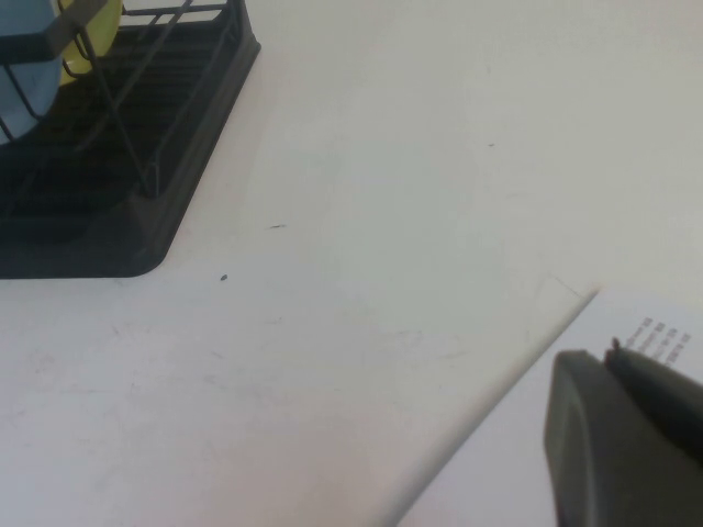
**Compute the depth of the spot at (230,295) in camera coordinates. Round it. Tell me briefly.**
About 0.33 m.

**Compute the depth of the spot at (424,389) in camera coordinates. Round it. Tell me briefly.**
About 0.28 m.

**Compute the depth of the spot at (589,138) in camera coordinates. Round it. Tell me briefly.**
About 0.40 m.

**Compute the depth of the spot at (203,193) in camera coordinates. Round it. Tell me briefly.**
About 0.40 m.

